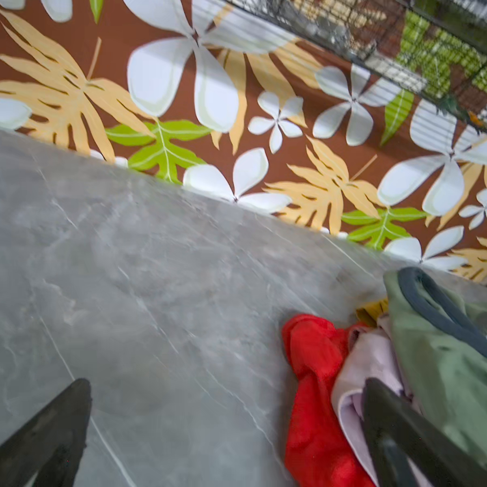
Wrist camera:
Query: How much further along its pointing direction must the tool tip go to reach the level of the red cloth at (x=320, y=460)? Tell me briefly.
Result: I'd say 6.7 centimetres.
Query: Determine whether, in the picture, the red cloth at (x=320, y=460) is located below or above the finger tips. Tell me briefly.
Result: The red cloth at (x=320, y=460) appears below the finger tips in the picture.
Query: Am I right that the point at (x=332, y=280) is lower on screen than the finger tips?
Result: No.
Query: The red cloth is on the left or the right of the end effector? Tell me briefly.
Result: I'd say right.
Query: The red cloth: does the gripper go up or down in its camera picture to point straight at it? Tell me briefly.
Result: Should be down.
